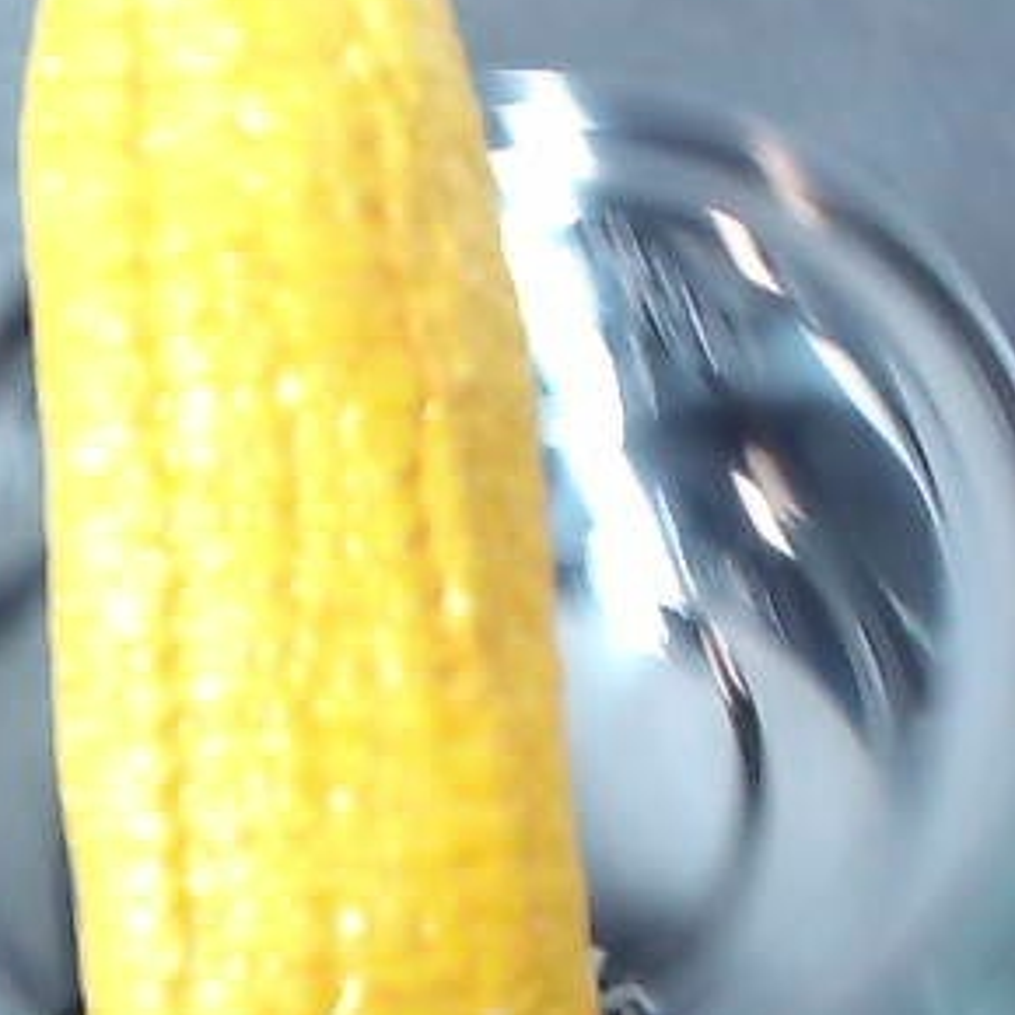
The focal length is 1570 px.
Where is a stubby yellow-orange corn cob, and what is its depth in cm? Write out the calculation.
Location: (302, 638)
Edge pixels: (59, 732), (558, 703)
Size in the image = sqrt((558 - 59)^2 + (732 - 703)^2) = 500 px
Physical size ≈ 3.4 cm
Depth = focal length * physical size / size in the image = 1570 * 3.4 / 500 = 10.7 cm
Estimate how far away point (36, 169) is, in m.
0.11
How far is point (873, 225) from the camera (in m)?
0.30
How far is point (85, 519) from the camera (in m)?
0.10
